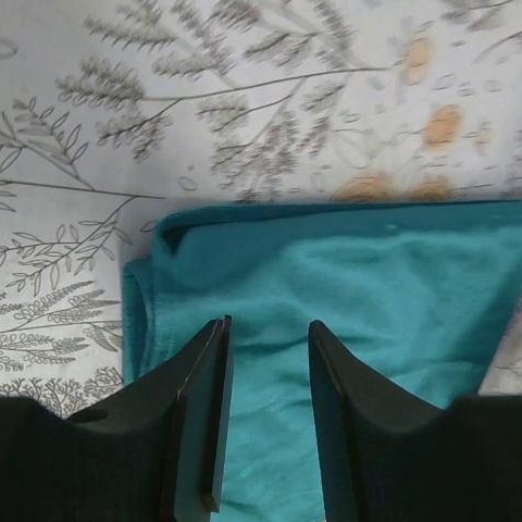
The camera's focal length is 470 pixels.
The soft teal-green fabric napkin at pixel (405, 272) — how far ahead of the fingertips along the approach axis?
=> 7.2cm.
